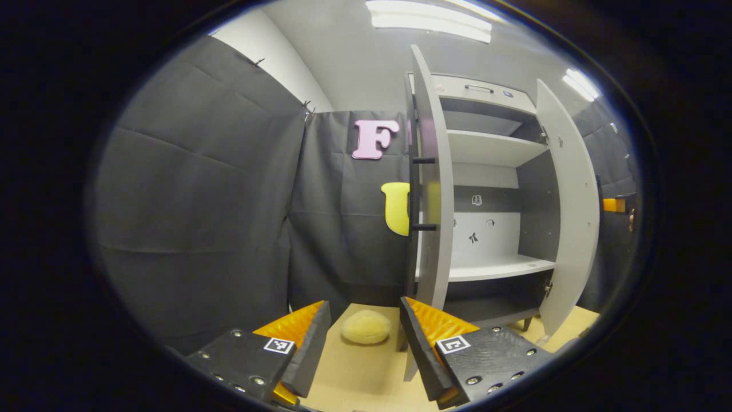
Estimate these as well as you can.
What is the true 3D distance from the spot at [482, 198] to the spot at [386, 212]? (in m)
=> 0.489
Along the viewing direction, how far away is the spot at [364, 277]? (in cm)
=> 92.2
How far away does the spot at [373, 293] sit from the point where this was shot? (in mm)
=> 909
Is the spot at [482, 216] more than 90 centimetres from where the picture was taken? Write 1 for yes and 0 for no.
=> 0
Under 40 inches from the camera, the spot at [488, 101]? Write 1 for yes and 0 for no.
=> 1
